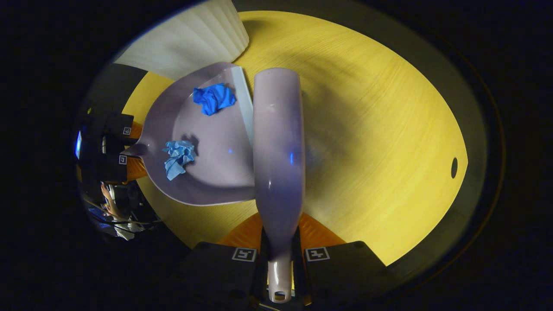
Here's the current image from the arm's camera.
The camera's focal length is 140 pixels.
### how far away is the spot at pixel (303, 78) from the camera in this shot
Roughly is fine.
Looks like 159 mm.

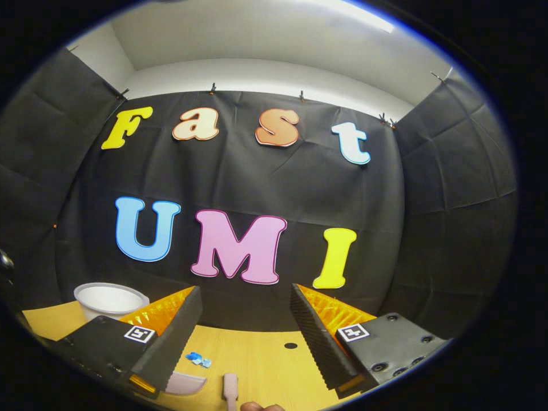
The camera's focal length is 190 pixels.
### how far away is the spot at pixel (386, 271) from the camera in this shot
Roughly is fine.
Looks like 725 mm.

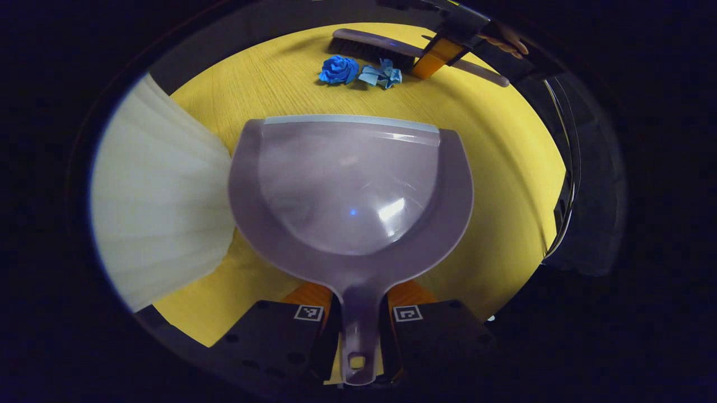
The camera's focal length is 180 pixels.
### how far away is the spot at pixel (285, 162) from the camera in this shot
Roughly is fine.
Looks like 151 mm.

